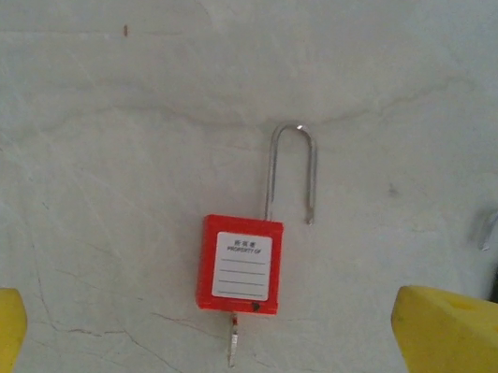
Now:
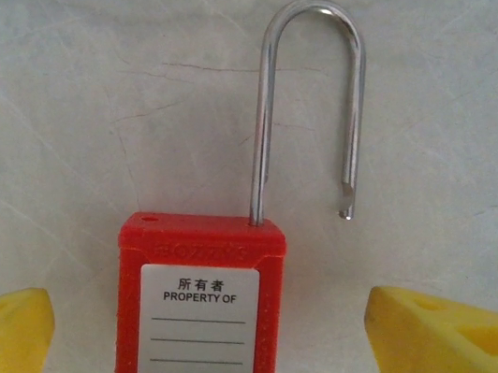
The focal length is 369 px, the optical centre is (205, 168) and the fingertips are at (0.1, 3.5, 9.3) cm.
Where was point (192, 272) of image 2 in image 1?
[240, 237]
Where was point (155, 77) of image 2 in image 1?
[219, 150]
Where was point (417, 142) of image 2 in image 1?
[343, 191]
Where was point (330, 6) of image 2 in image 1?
[301, 124]
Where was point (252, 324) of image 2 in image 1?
[268, 265]
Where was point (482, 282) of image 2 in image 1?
[380, 264]
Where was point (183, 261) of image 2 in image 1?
[236, 231]
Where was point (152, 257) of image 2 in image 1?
[222, 228]
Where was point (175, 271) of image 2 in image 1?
[233, 236]
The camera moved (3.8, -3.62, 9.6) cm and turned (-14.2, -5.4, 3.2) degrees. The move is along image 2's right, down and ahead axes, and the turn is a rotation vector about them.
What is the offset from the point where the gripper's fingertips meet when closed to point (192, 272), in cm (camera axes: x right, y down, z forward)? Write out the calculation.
Match in image 1: (240, 237)
Lens distortion: small
Corrected for the turn = (240, 237) rotated by (14.2, 5.4, -3.2) degrees = (276, 142)
Shift in y = 142 − 272 = -130 px
Pixels from centre = 142 − 168 = -26 px
Depth = (focal length × move down − pixels from centre × move ahead) / shift = (369 × (-3.62) − (-26) × 9.6) / (-130) = (-1335.78 − (-249.6)) / (-130) = -1086.18 / (-130) = 8.4 cm
Right of the camera = (x − centre x) × depth / focal length = (192 − 205) × 8.4 / 369 = -0.3 cm
Down from the camera = (y − centre y) × depth / focal length = (272 − 168) × 8.4 / 369 = 2.4 cm
From the fingertips = (right, down, depth) − fingertips = (-0.3, 2.4, 8.4) − (0.1, 3.5, 9.3) = (-0.4, -1.1, -0.9) cm
Would closing now pinch that exact spot? maybe
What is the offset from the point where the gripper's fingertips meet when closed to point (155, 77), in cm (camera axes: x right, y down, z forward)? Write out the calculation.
Match in image 1: (219, 150)
Lens distortion: small
Corrected for the turn = (219, 150) rotated by (14.2, 5.4, -3.2) degrees = (252, 53)
Shift in x = 252 − 155 = 97 px
Pixels from centre = 252 − 205 = 47 px
Depth = (focal length × move right − pixels from centre × move ahead) / shift = (369 × 3.8 − 47 × 9.6) / 97 = (1402.2 − 451.2) / 97 = 951 / 97 = 9.8 cm
Right of the camera = (x − centre x) × depth / focal length = (155 − 205) × 9.8 / 369 = -1.3 cm
Down from the camera = (y − centre y) × depth / focal length = (77 − 168) × 9.8 / 369 = -2.4 cm
From the fingertips = (right, down, depth) − fingertips = (-1.3, -2.4, 9.8) − (0.1, 3.5, 9.3) = (-1.4, -5.9, 0.5) cm
Would closing now pinch that exact spot? no
